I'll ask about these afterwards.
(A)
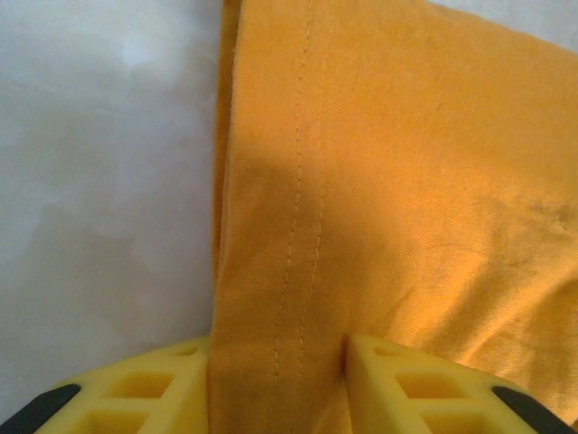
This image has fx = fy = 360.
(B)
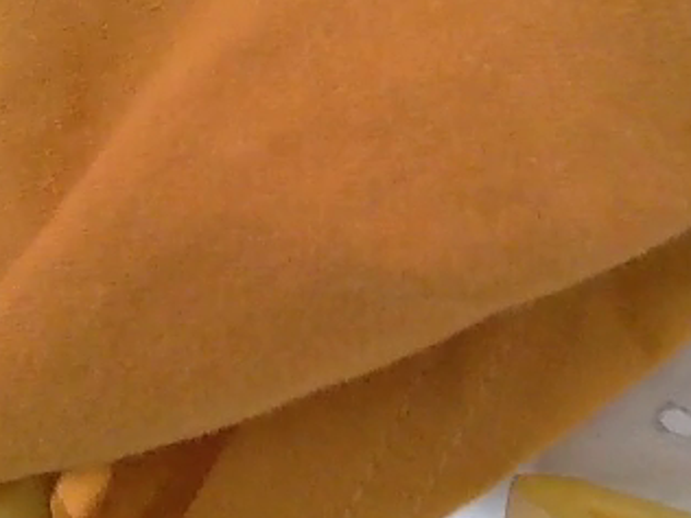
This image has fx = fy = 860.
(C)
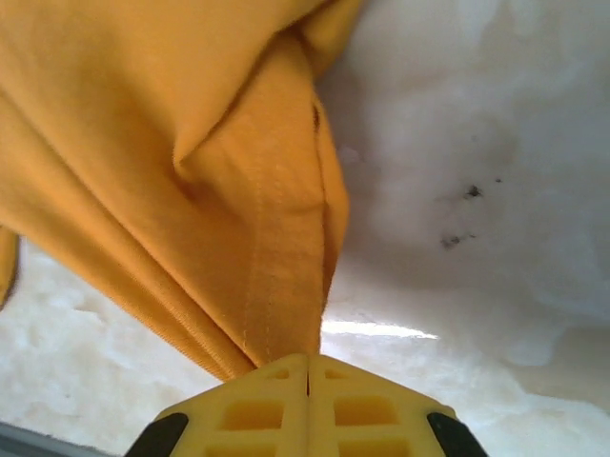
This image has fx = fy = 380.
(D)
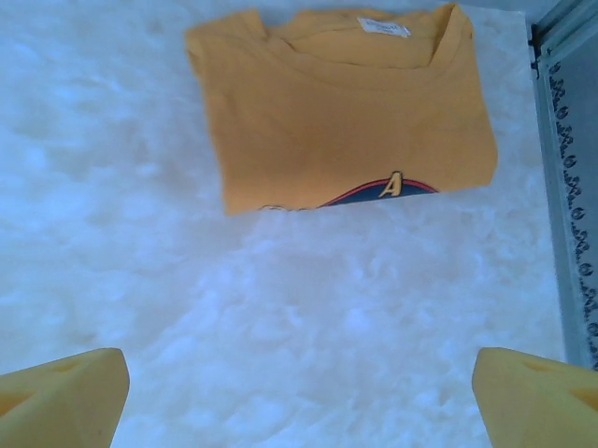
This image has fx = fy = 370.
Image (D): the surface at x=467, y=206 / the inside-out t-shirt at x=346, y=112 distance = 14.5 cm
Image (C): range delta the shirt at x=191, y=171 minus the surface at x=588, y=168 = 2.5 cm
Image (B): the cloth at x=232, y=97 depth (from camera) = 7.7 cm
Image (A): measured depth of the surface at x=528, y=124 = 11.2 cm
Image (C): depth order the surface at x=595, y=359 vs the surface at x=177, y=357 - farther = The surface at x=177, y=357
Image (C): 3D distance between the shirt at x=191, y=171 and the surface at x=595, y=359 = 13.3 cm
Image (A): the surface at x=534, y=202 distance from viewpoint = 11.1 cm
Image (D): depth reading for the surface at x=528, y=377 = 7.4 cm
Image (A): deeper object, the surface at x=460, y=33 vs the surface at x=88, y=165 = The surface at x=460, y=33
